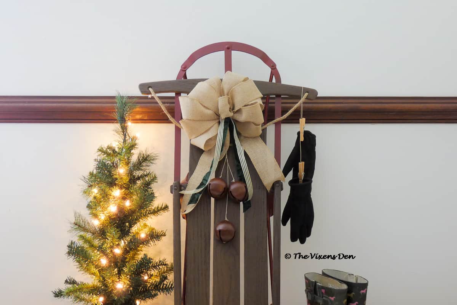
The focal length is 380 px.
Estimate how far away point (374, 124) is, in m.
1.480
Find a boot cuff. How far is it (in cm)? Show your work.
Pixel: (344, 276)
Edges: (322, 271), (368, 282)
Size in pixels = √((368 − 322)² + (282 − 271)²) = 47 px
Actual size ≈ 15.5 cm
Depth = focal length × actual size ÷ size in pixels = 380 × 15.5 ÷ 47 = 125.3 cm
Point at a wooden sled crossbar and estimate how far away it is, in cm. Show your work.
Pixel: (259, 84)
Edges: (139, 85), (317, 92)
Size in pixels = √((317 − 139)² + (92 − 85)²) = 178 px
Actual size ≈ 56.7 cm
Depth = focal length × actual size ÷ size in pixels = 380 × 56.7 ÷ 178 = 121.0 cm
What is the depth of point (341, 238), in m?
1.476
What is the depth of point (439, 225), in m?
1.485
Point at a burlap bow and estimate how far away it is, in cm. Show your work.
Pixel: (212, 125)
Edges: (191, 210), (228, 71)
Size in pixels = √((228 − 191)² + (210 − 71)²) = 144 px
Actual size ≈ 44.3 cm
Depth = focal length × actual size ÷ size in pixels = 380 × 44.3 ÷ 144 = 116.9 cm
